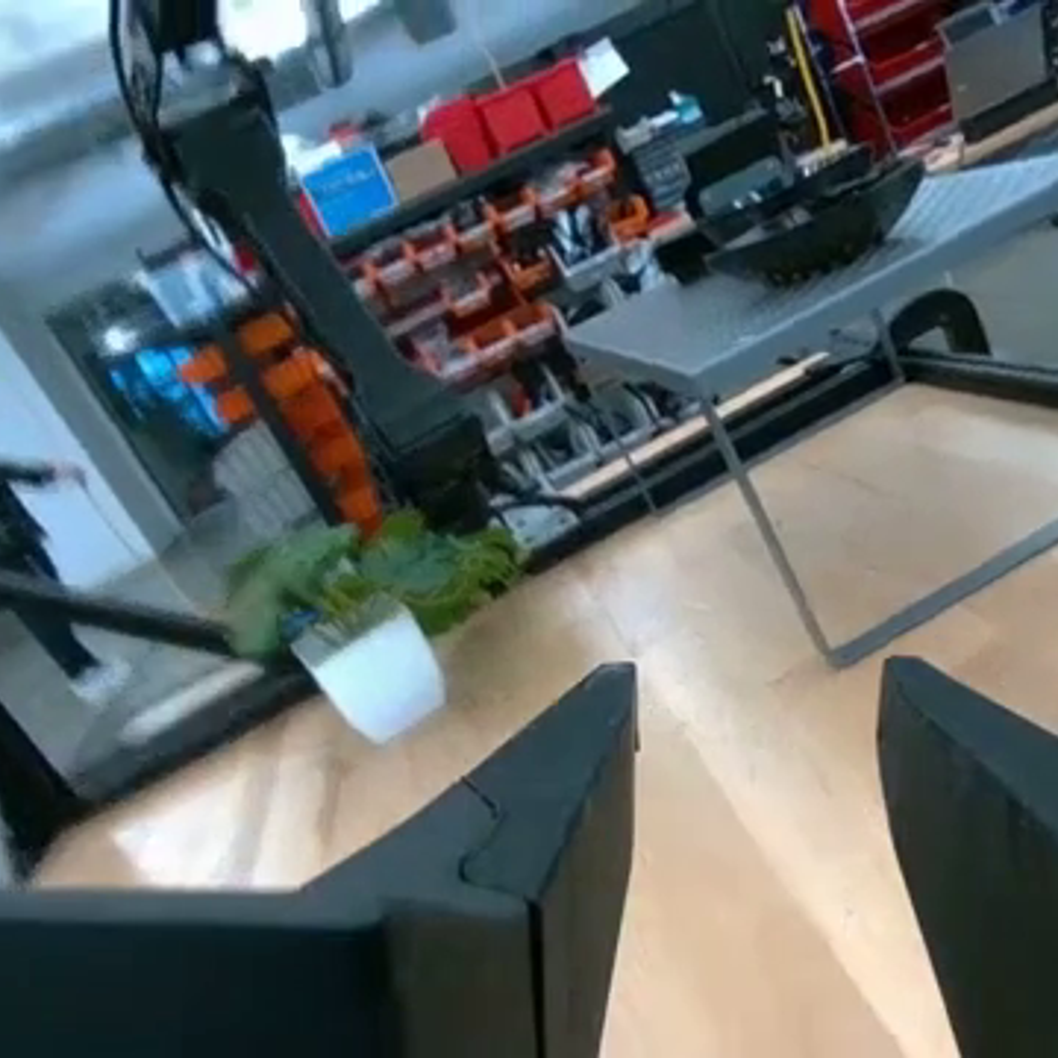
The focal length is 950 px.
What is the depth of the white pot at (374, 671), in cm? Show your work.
True span ~ 6.6 cm
Edge pixels: (329, 700), (425, 636)
Apparent span = sqrt((425 - 329)**2 + (700 - 636)**2) = 115 px
Distance from the camera = focal length * true span / apparent span = 950 * 6.6 / 115 = 54.5 cm
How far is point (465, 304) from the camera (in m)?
2.286
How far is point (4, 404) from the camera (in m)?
4.192
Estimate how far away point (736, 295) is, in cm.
51.2
